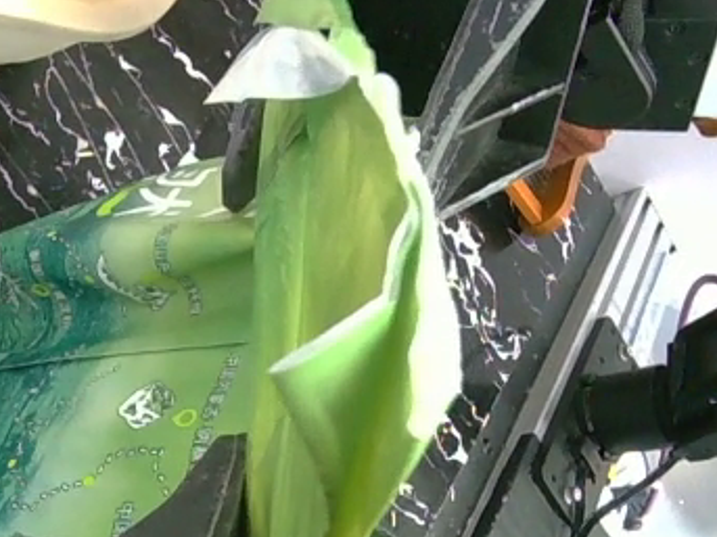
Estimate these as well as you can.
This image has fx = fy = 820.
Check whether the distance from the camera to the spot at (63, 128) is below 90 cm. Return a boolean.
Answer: true
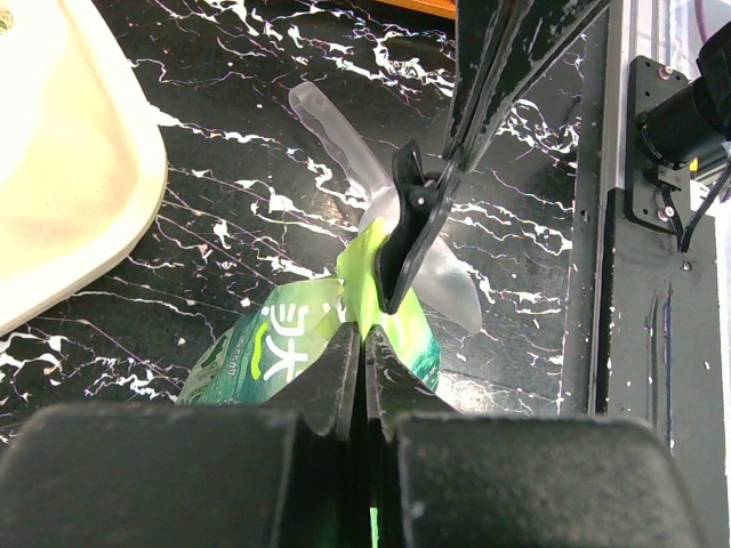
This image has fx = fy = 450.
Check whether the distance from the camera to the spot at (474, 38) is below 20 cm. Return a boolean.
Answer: true
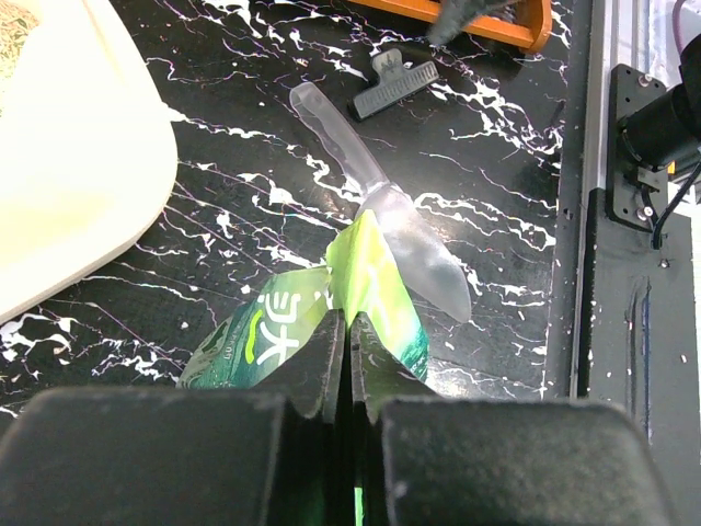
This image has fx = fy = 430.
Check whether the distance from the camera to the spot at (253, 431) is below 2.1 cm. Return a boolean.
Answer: false
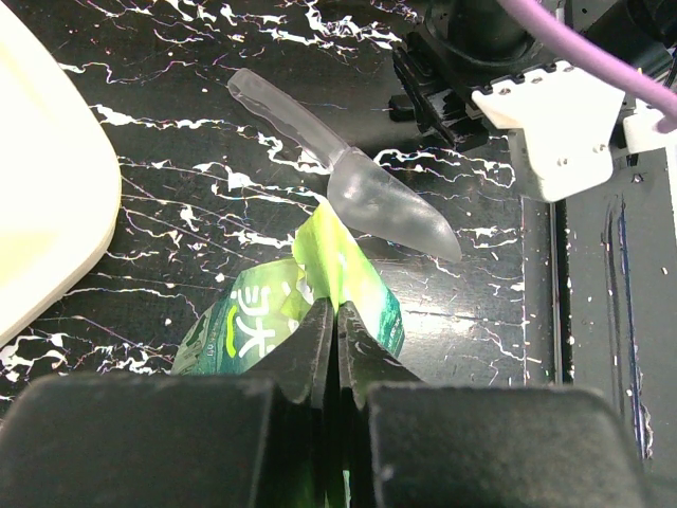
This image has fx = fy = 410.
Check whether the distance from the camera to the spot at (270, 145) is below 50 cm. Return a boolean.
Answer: true
